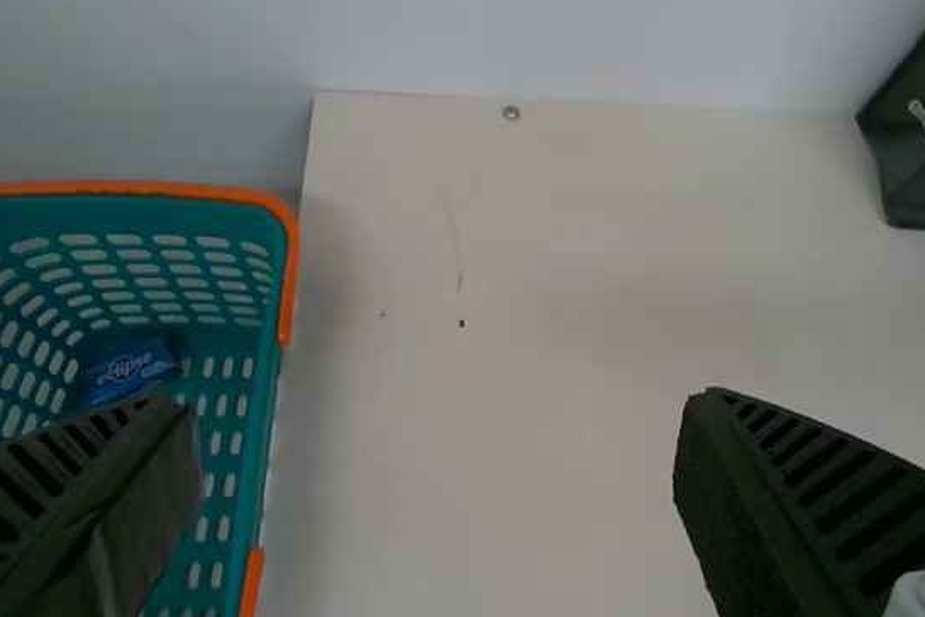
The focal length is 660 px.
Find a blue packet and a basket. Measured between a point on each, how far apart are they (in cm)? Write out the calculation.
Blue packet: at (134, 368), depth ≈ 58.1 cm
Basket: at (60, 272), depth ≈ 52.0 cm
Offset across the image ≈ 8.3 cm
Depth offset = 58.1 - 52.0 = 6.1 cm
Distance = √(offset across the image² + depth offset²) = √(8.3² + 6.1²) = 10.3 cm
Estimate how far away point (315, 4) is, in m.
0.502
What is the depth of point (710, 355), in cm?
49.4
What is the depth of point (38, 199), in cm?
45.8
